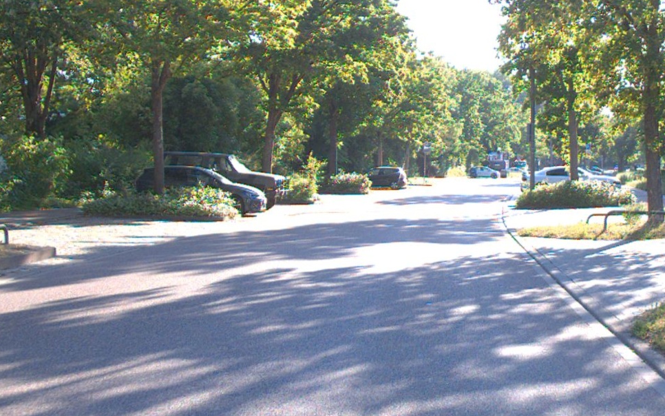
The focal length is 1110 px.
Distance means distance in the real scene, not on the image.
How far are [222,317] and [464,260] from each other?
273 inches

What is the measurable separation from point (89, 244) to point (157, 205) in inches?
442

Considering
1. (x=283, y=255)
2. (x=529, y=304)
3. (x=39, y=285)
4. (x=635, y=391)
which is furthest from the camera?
(x=283, y=255)

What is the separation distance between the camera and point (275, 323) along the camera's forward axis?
10.5 meters

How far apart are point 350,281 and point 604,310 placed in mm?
3687

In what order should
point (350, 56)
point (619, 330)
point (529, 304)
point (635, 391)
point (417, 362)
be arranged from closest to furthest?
point (635, 391), point (417, 362), point (619, 330), point (529, 304), point (350, 56)

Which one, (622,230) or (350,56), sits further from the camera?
(350,56)

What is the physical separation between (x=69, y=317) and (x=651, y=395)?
6.19 metres

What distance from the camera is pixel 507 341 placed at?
9.45 meters

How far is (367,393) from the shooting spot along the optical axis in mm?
7248

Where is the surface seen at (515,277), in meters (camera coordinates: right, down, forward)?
(2.42, 0.87, 14.61)

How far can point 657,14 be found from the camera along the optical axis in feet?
77.7

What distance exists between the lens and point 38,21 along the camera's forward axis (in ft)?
117

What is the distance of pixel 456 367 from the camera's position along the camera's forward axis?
8.20 m

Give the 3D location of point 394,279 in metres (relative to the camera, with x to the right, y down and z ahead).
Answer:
(0.81, 0.88, 14.48)

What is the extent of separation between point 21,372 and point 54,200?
1201 inches

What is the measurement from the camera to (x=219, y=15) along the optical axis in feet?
96.7

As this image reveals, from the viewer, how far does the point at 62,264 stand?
17624 millimetres

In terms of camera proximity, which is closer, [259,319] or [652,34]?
[259,319]

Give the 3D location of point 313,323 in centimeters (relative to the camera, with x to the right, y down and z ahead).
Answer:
(-17, 102, 1045)

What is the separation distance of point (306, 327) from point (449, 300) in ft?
7.99

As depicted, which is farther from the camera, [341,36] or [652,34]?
[341,36]

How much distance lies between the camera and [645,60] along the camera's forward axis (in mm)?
22238
